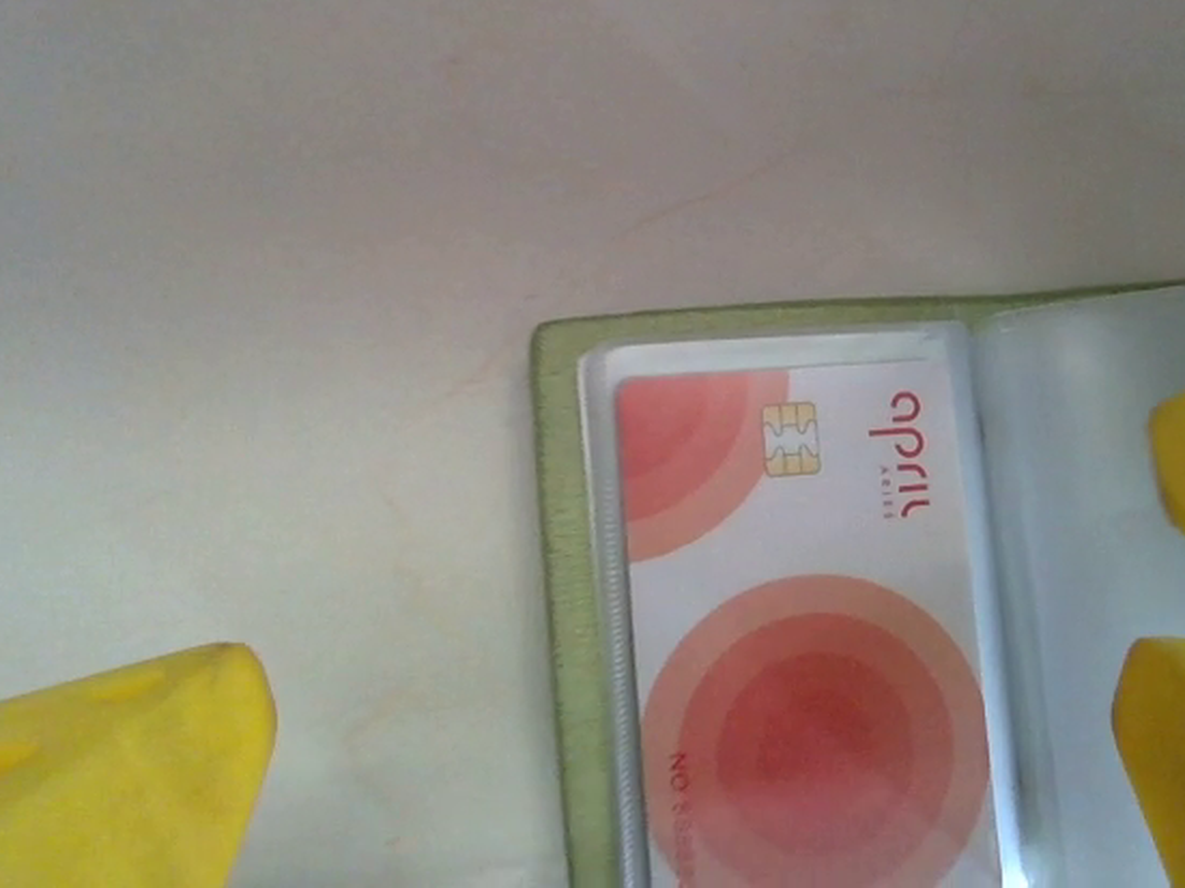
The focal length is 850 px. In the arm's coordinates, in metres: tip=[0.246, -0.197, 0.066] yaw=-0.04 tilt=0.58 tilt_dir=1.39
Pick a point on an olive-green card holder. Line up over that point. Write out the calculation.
Olive-green card holder: pixel (551, 568)
Where the gripper would land: (665, 621)
Offset right in the image ≈ -0.019 m
Offset up in the image ≈ 0.008 m
Image right, in the arm's axes = (cos(yaw), sin(yaw)) = (cos(-0.04), sin(-0.04)) = (0.999, -0.040)
Image up, in the arm's axes = (-sin(yaw), cos(yaw)) = (0.040, 0.999)
Move = offset right × image right + offset up × image up = -0.019 × (0.999, -0.040) + 0.008 × (0.040, 0.999) = (-0.019, 0.009) m
Goal = tip + move = (0.246, -0.197) + (-0.019, 0.009) = (0.227, -0.188) m
Distance to move = √((-0.019)² + 0.009²) = 0.021 m
Lined up before the move (within 0.02 m)? 0.021 ≥ 0.02, so no
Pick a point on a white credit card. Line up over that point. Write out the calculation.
White credit card: pixel (816, 674)
Where the gripper would land: (665, 621)
Offset right in the image ≈ 0.024 m
Offset up in the image ≈ -0.009 m
Image right, in the arm's axes = (cos(yaw), sin(yaw)) = (cos(-0.04), sin(-0.04)) = (0.999, -0.040)
Image up, in the arm's axes = (-sin(yaw), cos(yaw)) = (0.040, 0.999)
Move = offset right × image right + offset up × image up = 0.024 × (0.999, -0.040) + (-0.009) × (0.040, 0.999) = (0.024, -0.010) m
Goal = tip + move = (0.246, -0.197) + (0.024, -0.010) = (0.270, -0.207) m
Distance to move = √(0.024² + (-0.010)²) = 0.026 m
Lined up before the move (within 0.02 m)? 0.026 ≥ 0.02, so no
